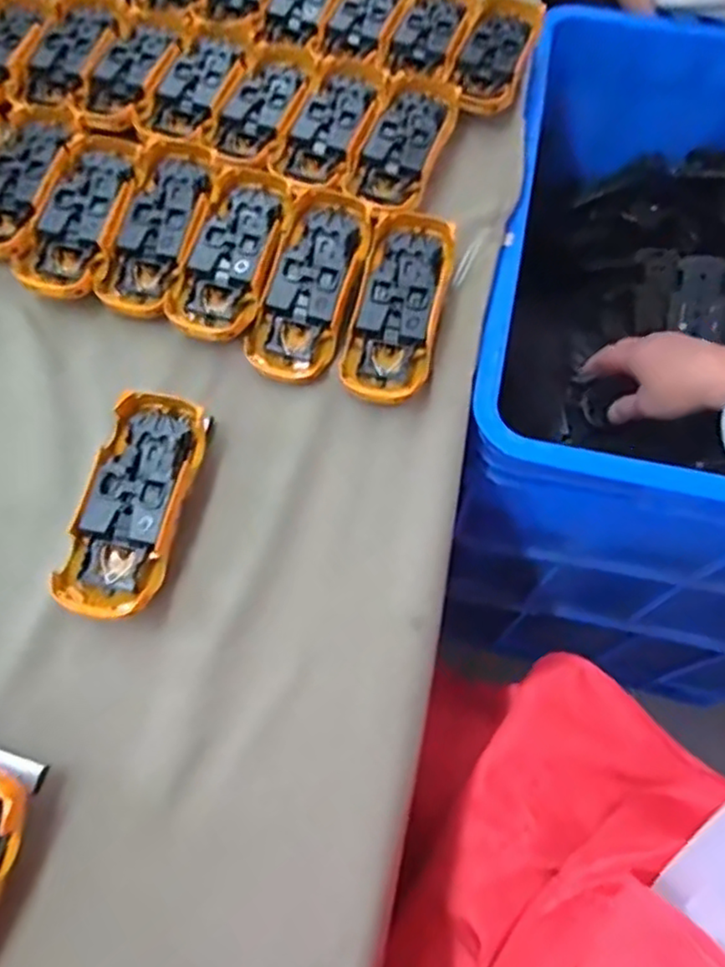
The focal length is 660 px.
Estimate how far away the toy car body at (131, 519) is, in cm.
37.5
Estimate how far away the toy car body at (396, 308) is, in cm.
43.3
